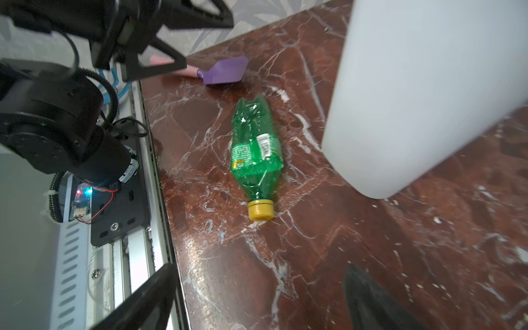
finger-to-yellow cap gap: 114 mm
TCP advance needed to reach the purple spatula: 346 mm
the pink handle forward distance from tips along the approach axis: 349 mm
